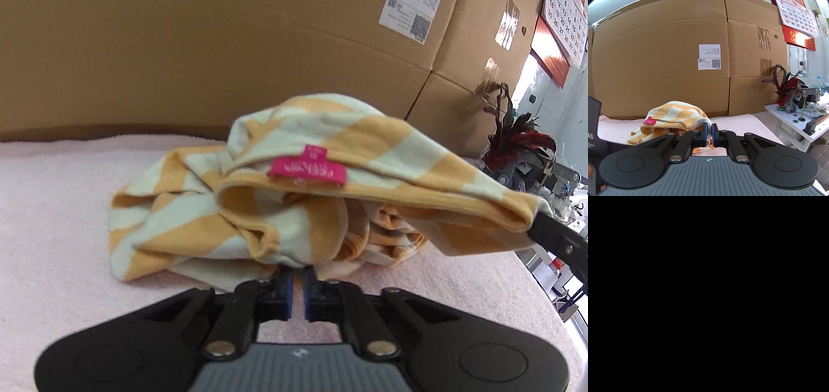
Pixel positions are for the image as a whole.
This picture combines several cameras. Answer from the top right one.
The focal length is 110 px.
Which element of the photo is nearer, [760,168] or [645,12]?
[760,168]

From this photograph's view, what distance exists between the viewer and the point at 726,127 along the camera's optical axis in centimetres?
34.7

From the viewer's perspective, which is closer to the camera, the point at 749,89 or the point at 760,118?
the point at 749,89

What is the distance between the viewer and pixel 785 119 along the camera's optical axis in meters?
0.332

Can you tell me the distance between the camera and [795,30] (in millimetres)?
399

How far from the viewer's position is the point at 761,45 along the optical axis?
0.383 meters

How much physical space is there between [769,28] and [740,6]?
0.163 metres

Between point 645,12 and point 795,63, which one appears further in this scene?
point 795,63

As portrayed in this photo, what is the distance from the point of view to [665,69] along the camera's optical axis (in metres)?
0.357

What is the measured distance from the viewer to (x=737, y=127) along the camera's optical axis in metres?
0.343

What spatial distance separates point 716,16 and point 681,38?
14.8 centimetres

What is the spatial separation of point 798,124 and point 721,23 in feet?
1.431

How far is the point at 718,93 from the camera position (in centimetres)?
40.9

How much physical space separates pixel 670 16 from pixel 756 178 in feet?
1.461

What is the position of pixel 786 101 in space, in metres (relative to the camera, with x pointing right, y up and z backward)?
(0.307, -0.011, -0.378)

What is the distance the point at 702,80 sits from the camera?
0.385 meters

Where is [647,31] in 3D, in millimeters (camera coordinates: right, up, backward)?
(-223, 239, -304)
